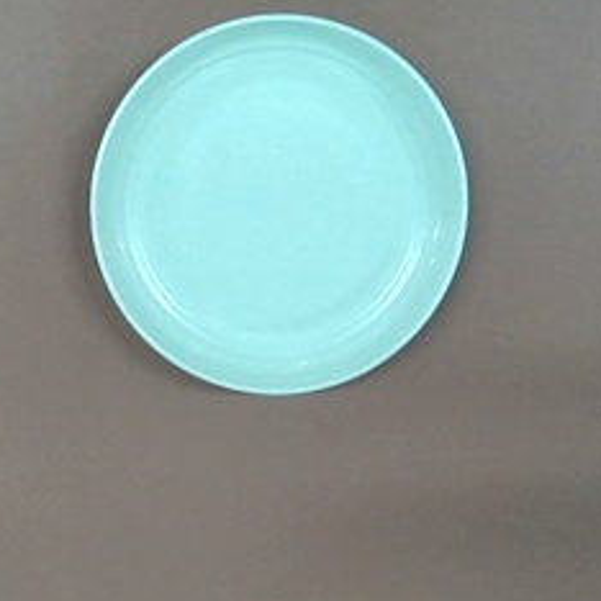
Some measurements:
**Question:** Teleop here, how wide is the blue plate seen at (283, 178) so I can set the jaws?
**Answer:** 19.8 cm

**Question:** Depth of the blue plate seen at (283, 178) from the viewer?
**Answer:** 54.0 cm

